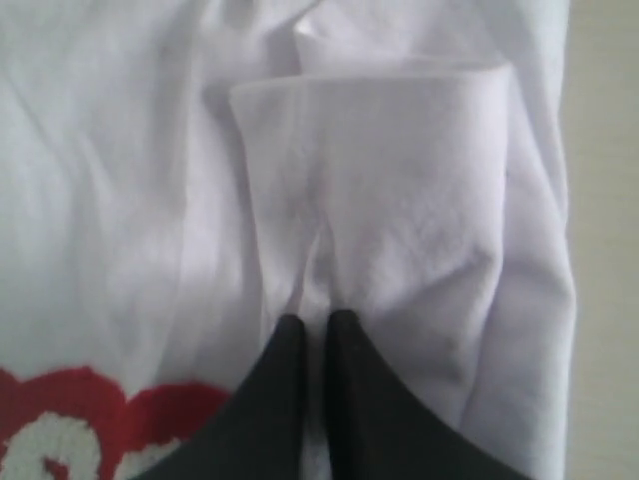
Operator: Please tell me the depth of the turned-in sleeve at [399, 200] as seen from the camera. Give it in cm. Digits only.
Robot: 12.3
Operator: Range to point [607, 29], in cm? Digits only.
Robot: 13.1
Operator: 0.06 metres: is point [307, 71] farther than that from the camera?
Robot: yes
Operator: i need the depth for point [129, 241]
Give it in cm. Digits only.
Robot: 12.7
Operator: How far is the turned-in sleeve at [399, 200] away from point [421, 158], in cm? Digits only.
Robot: 1.2
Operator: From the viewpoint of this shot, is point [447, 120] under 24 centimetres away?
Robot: yes
